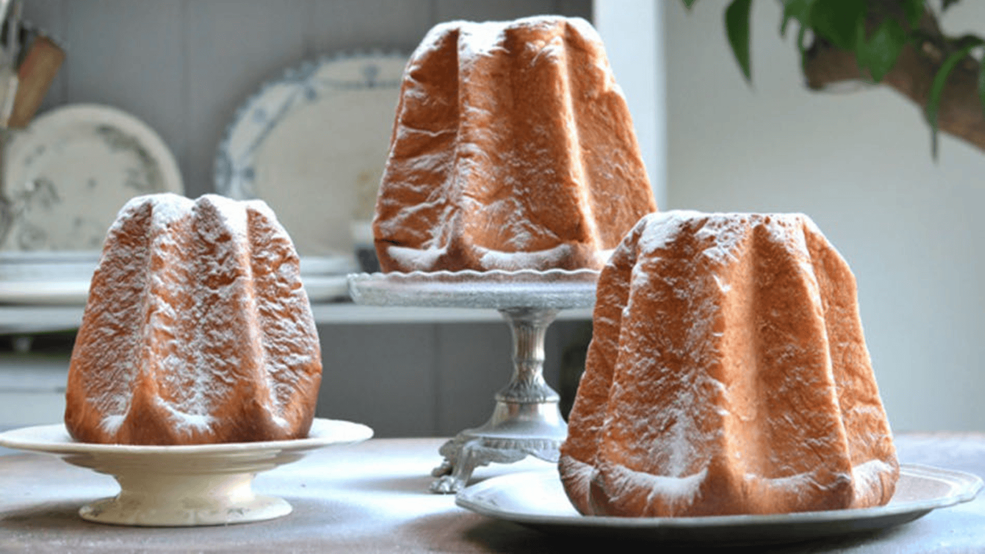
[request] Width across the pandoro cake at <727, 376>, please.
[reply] 0.23 m
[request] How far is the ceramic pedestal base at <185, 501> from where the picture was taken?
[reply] 1.53 m
